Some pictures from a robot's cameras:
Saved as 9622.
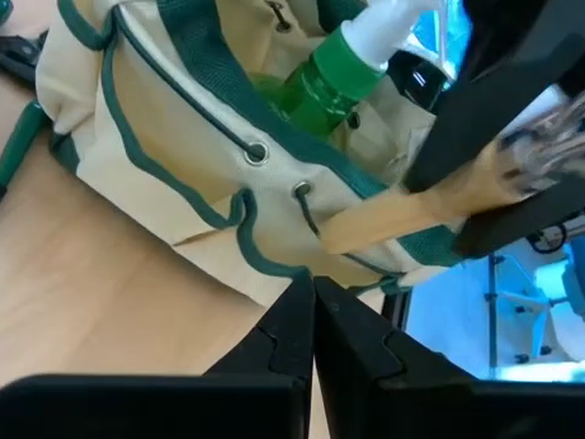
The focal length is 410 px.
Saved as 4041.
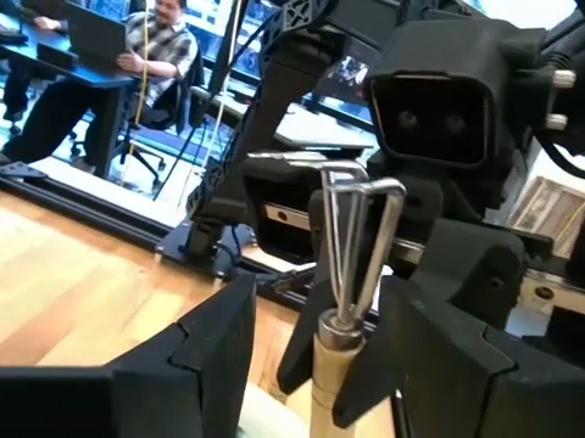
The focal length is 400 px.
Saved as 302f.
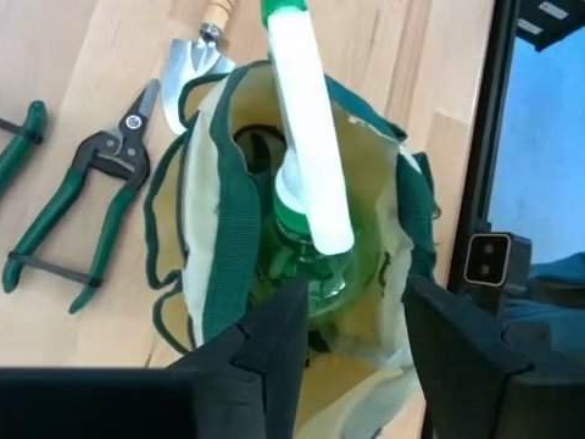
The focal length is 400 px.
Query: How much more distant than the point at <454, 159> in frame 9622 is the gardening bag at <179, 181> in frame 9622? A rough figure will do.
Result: Roughly 3 inches.
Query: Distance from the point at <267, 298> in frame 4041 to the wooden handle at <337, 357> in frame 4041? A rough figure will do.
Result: Roughly 22 inches.
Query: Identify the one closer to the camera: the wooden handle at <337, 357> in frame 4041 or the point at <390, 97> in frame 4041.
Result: The wooden handle at <337, 357> in frame 4041.
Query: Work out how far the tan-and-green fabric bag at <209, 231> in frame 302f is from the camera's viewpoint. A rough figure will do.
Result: Roughly 7 inches.
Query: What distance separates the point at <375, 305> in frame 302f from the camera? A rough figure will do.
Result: Roughly 7 inches.
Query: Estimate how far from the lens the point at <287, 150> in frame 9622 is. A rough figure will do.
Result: Roughly 6 inches.
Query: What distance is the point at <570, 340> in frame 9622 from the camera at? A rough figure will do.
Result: Roughly 99 inches.
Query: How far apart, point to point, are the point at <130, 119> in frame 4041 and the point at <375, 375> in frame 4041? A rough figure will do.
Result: Roughly 97 inches.
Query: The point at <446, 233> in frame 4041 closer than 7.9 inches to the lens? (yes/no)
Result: Yes.
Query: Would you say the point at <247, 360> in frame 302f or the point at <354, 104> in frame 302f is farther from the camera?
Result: The point at <354, 104> in frame 302f.
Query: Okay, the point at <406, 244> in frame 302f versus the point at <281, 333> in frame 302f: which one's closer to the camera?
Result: The point at <281, 333> in frame 302f.
